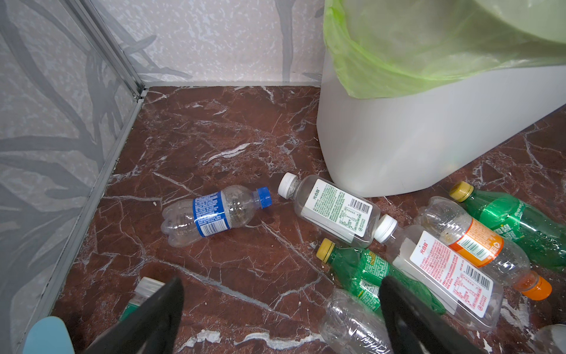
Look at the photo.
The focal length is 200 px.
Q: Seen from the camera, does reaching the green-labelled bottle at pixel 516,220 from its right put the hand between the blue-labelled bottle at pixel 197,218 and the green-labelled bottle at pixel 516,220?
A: No
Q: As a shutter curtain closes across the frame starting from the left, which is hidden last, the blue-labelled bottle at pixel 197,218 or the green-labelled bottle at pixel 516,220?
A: The green-labelled bottle
